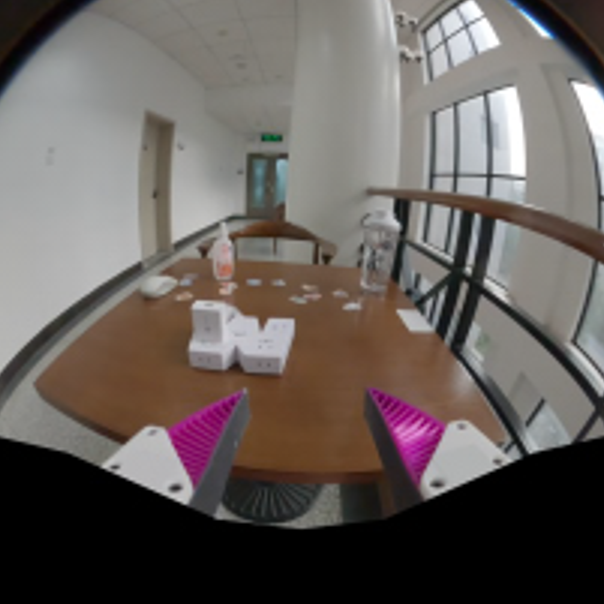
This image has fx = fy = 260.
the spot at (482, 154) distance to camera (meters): 3.5
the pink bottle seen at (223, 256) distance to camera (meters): 0.6
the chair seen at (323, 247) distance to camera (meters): 1.1
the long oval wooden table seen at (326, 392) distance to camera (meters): 0.3
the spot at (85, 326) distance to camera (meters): 1.6
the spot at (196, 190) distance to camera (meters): 4.2
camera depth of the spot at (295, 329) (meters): 0.5
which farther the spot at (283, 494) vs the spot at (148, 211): spot at (148, 211)
